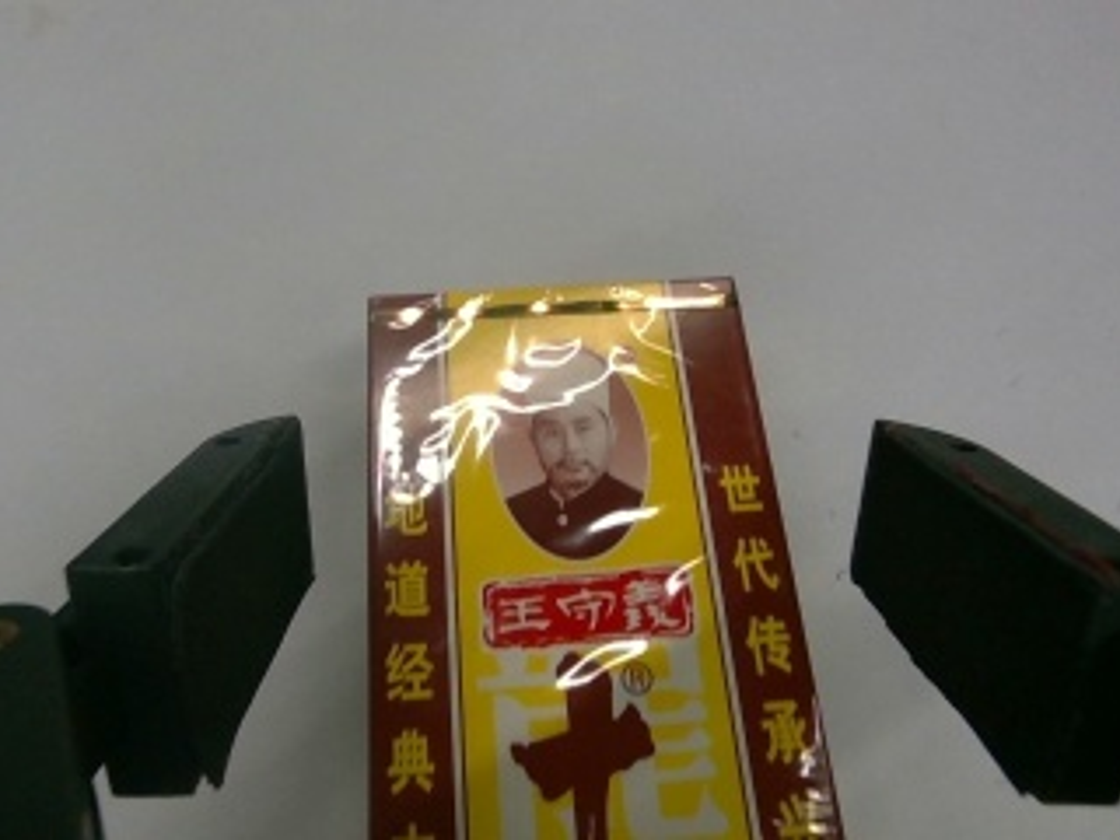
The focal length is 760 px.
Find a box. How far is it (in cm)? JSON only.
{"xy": [596, 708], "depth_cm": 9.7}
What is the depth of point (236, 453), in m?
0.09
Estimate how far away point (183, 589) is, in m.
0.07
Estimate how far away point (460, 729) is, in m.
0.10
